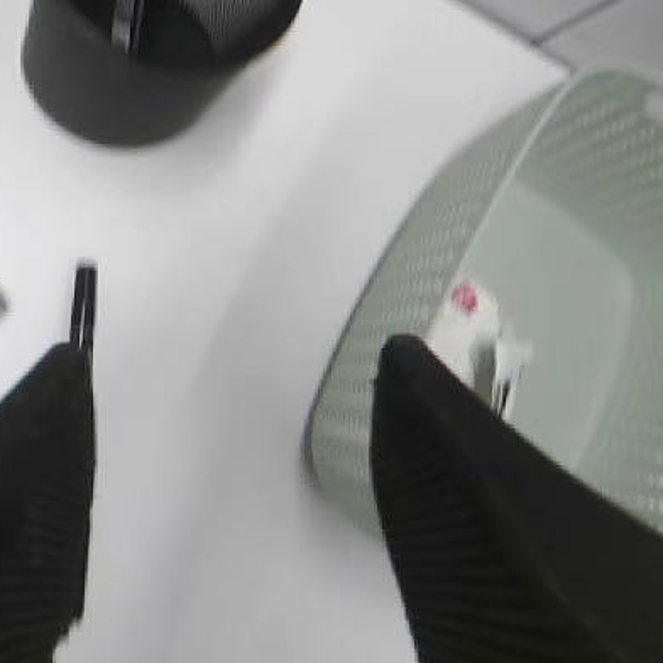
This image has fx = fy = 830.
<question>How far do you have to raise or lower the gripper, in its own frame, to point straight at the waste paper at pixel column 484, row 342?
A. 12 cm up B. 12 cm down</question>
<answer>B</answer>
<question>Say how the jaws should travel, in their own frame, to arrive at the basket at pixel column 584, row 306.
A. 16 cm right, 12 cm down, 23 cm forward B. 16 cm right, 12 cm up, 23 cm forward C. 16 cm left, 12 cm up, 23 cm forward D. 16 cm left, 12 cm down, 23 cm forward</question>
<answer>A</answer>
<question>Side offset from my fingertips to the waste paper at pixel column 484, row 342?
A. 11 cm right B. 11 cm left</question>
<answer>A</answer>
